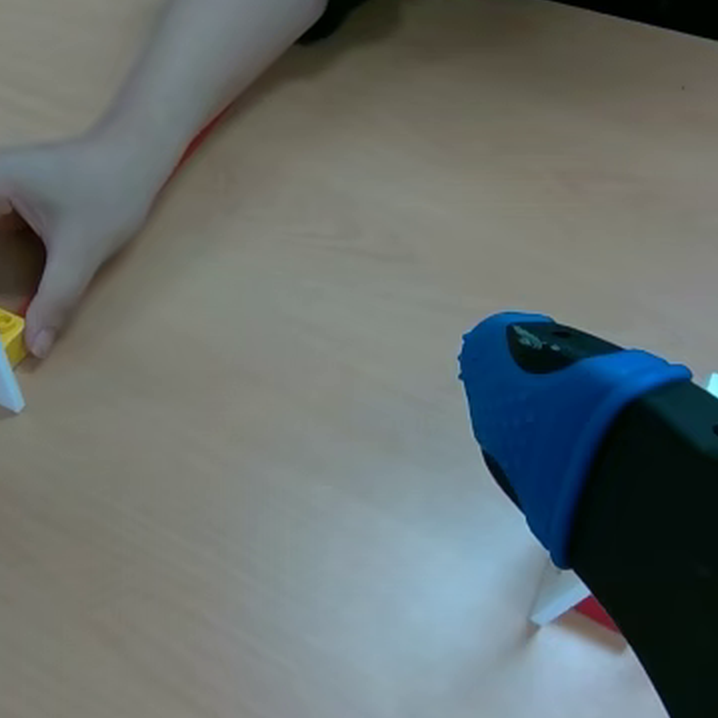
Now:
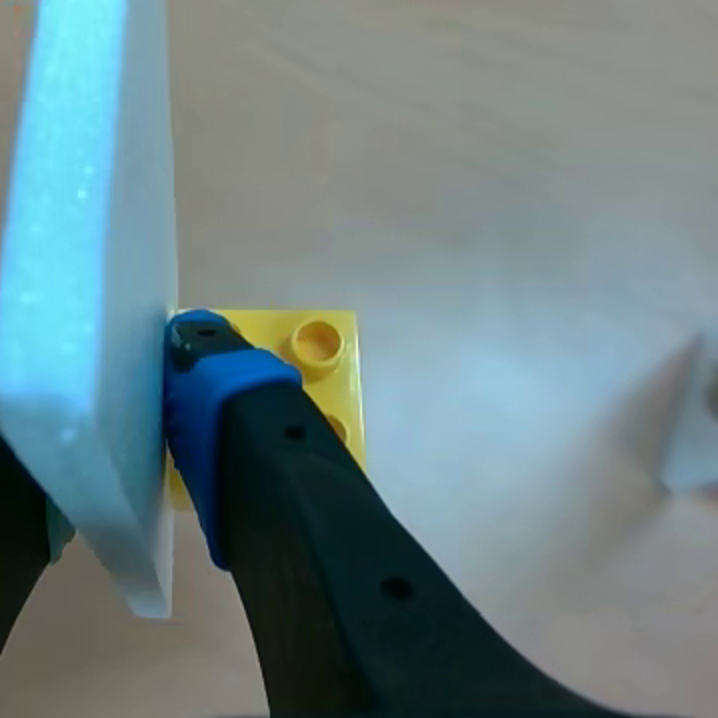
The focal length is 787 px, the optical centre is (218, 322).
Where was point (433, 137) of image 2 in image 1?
[383, 372]
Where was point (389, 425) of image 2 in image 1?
[342, 576]
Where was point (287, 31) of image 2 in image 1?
[284, 298]
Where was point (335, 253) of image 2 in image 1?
[310, 455]
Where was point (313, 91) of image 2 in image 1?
[300, 340]
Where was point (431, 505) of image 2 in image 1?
[369, 632]
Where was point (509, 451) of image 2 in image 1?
[426, 596]
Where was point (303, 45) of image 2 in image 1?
[295, 308]
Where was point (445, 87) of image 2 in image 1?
[394, 336]
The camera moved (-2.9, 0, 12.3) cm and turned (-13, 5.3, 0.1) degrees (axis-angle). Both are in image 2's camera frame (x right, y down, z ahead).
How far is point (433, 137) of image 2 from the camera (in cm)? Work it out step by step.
In image 1: (383, 372)
Lens distortion: small
Corrected for the turn = (383, 372) rotated by (13, -5.3, -0.1) degrees = (309, 192)
Parallax in x = 309 - 433 = -124 px
Pixels from centre = 309 - 218 = 91 px
Depth = (focal length * move right - pixels from centre * move ahead) / parallax = (787 * (-2.9) - 91 * 12.3) / (-124) = (-2282.3 - 1119.3) / (-124) = -3401.6 / (-124) = 27.4 cm
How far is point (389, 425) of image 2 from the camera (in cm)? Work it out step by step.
In image 1: (342, 576)
Lens distortion: small
Corrected for the turn = (342, 576) rotated by (13, -5.3, -0.1) degrees = (264, 388)
Parallax in x = 264 - 389 = -125 px
Pixels from centre = 264 - 218 = 46 px
Depth = (focal length * move right - pixels from centre * move ahead) / parallax = (787 * (-2.9) - 46 * 12.3) / (-125) = (-2282.3 - 565.8) / (-125) = -2848.1 / (-125) = 22.8 cm
